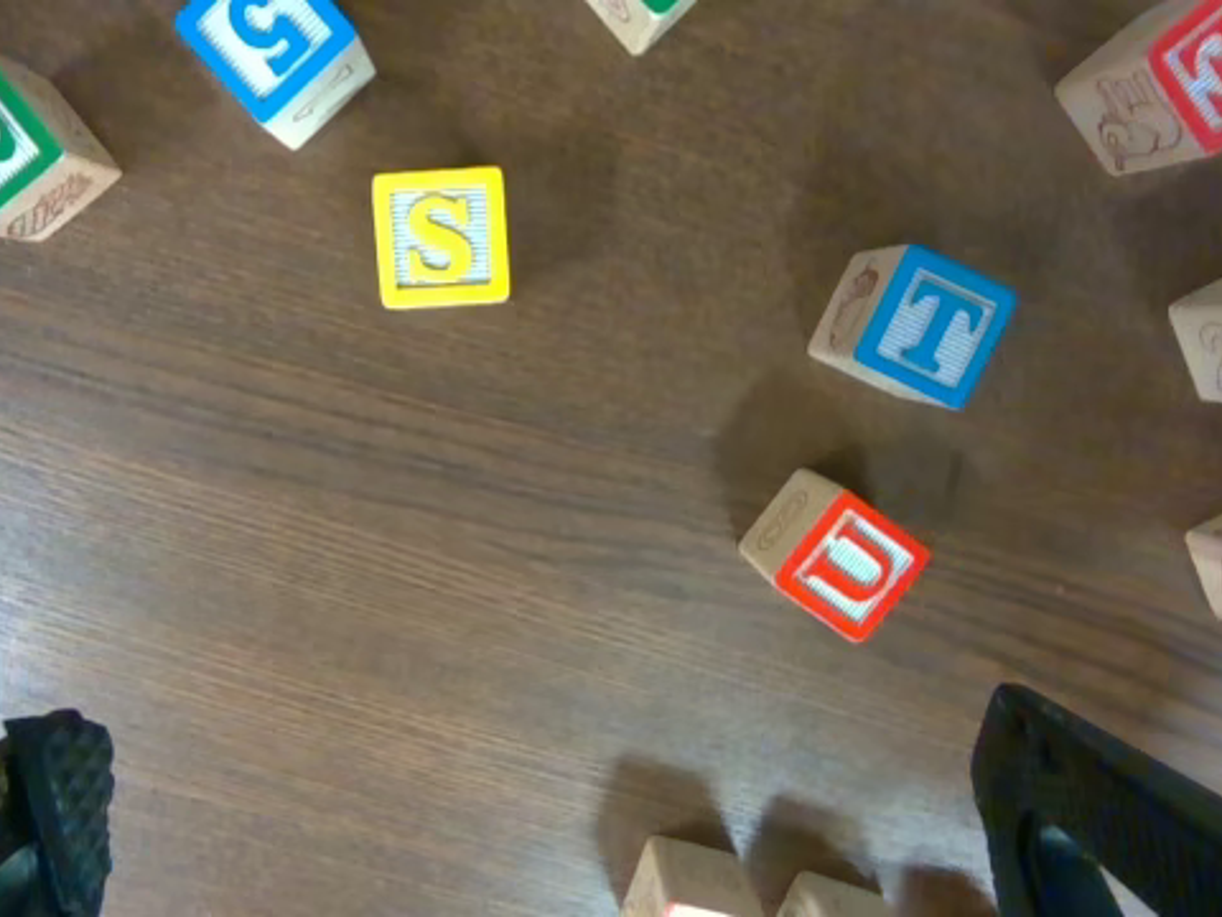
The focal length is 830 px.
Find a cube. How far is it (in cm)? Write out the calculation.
Pixel: (915, 319)
Edge pixels: (839, 288), (987, 362)
Span in pixels = √((987 - 839)² + (362 - 288)²) = 165 px
Actual span ≈ 4.0 cm
Depth = focal length · actual span / span in pixels = 830 · 4.0 / 165 = 20.1 cm
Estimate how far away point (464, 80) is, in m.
0.214
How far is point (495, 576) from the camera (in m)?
0.237
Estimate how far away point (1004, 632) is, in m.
0.242
